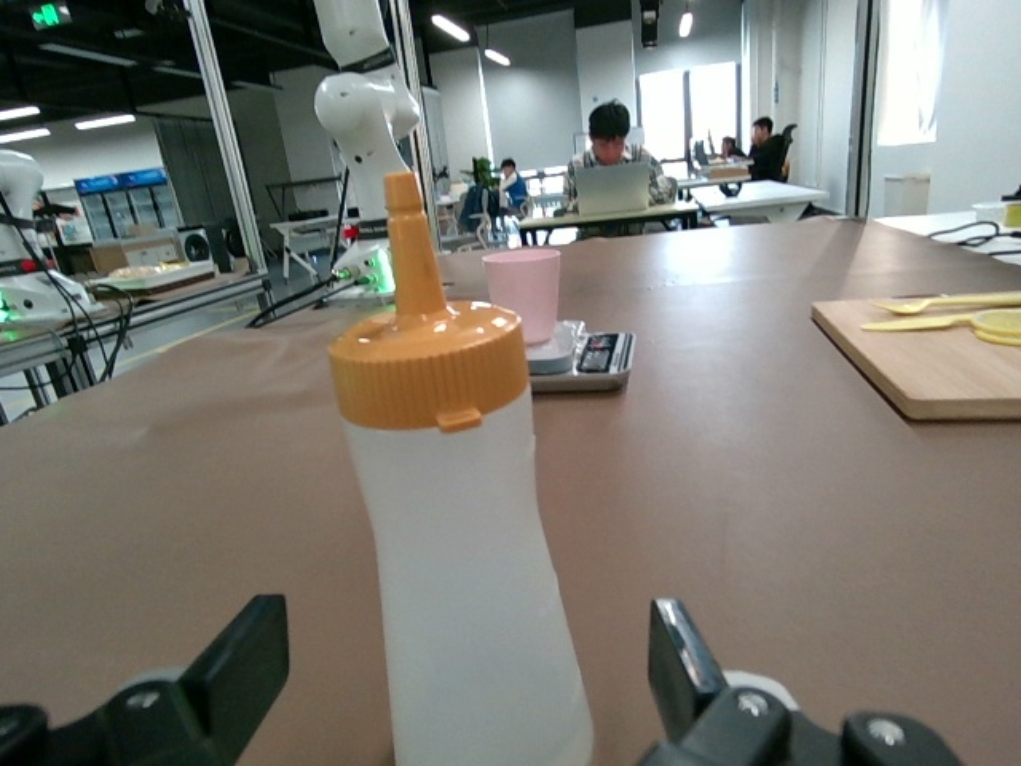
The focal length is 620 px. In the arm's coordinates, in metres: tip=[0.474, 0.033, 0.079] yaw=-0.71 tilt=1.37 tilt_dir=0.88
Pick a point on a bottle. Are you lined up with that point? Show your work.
Bottle: at (455, 541)
Where the gripper would land, going straight down: (473, 610)
Error right in the picture ≈ 0.000 m
Error up in the picture ≈ -0.009 m (measured in the arm's xy plane; from this camera angle, the point appears above the landing spot)
Picture right, in the arm's axes = (cos(yaw), sin(yaw)) = (cos(-0.71), sin(-0.71)) = (0.758, -0.652)
Picture up, in the arm's axes = (-sin(yaw), cos(yaw)) = (0.652, 0.758)
Move = error right × picture right + error up × picture up = 0.000 × (0.758, -0.652) + (-0.009) × (0.652, 0.758) = (-0.006, -0.007) m
New position = tip + move = (0.474, 0.033) + (-0.006, -0.007) = (0.468, 0.026) m
Distance to move = √((-0.006)² + (-0.007)²) = 0.009 m
Lined up (within 0.02 m)? 0.009 < 0.02, so yes
